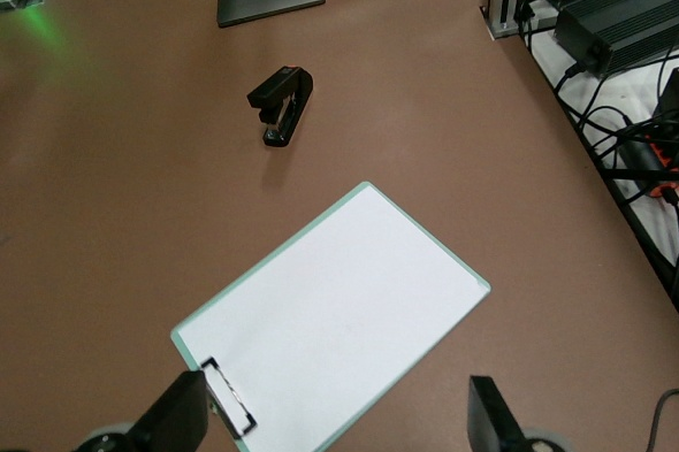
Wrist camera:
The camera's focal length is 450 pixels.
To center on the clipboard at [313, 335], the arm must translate left.
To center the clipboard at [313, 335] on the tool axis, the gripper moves 0.050 m to the left and 0.103 m down.
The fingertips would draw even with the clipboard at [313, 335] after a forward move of 0.323 m.
